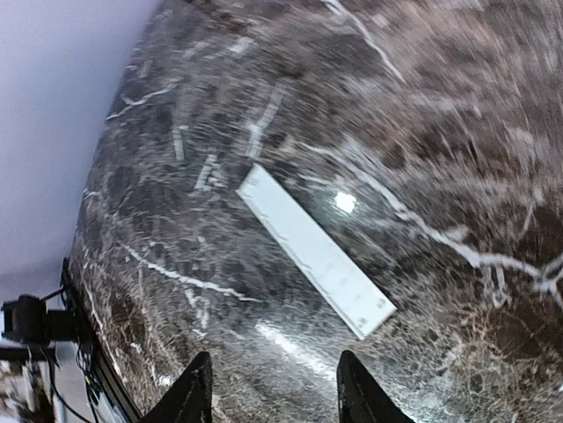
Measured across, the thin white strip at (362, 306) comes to 0.029 m.
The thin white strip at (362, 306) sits 0.168 m from the camera.
